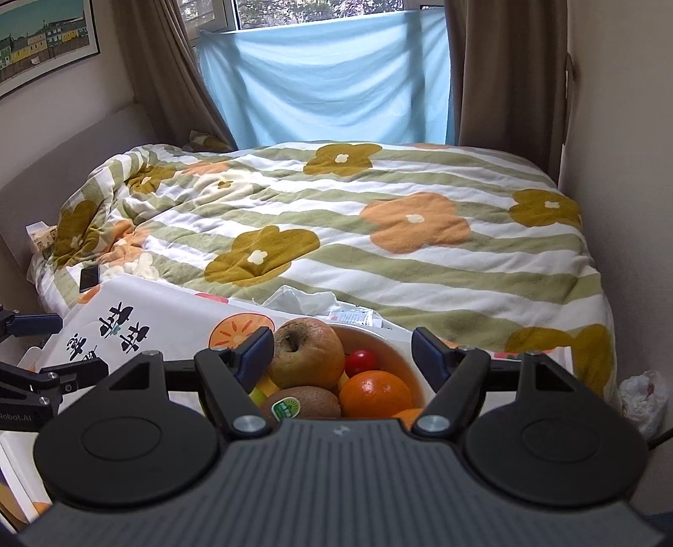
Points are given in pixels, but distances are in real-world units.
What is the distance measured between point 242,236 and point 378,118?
0.953 meters

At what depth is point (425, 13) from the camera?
1021 millimetres

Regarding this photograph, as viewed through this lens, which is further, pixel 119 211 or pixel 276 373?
pixel 119 211

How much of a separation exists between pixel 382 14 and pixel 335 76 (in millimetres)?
391

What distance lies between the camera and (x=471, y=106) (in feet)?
3.618

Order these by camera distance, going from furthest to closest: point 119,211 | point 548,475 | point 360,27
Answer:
1. point 360,27
2. point 119,211
3. point 548,475

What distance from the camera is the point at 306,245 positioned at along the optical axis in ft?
2.527

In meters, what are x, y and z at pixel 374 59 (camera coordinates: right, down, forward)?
(0.162, -0.923, 1.235)

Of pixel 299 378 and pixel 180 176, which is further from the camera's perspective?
pixel 180 176

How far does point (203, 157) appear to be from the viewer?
4.436 ft

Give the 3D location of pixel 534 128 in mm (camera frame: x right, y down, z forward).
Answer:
(829, -554, 1059)

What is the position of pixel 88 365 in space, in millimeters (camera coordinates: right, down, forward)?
(-160, 67, 144)

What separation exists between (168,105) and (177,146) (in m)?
0.270

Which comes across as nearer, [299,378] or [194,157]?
[299,378]

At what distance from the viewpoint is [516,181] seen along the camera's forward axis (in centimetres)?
90.2

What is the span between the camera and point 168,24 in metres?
1.098

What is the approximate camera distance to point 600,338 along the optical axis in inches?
16.12

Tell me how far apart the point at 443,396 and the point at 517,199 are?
932 mm

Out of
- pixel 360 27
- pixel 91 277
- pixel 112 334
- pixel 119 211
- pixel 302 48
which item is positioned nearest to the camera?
pixel 112 334

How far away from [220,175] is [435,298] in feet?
3.106

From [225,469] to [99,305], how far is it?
1.802ft

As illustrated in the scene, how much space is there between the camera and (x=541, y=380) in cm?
7.4

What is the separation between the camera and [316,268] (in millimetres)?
694
